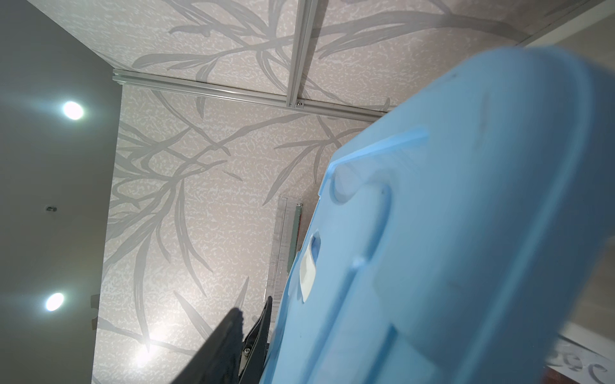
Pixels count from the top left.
The distance from the camera to point (271, 75) is 24.3in.
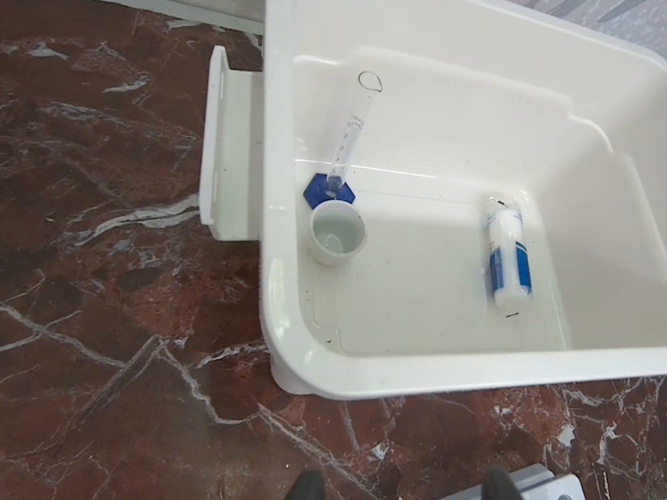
The distance from the camera to point (648, 494) is 14.4in.
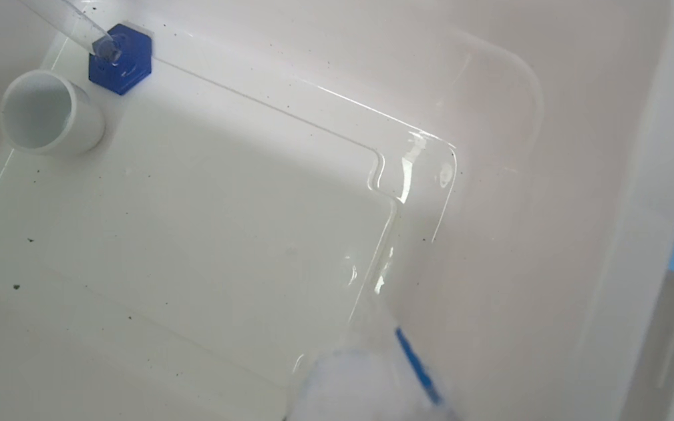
The distance from the camera to point (310, 259) is 10.3in.
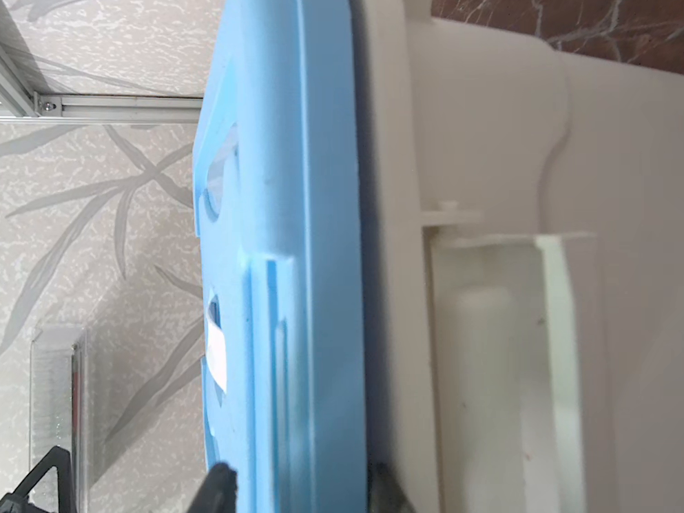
The distance from the camera to point (134, 343) is 27.6in.
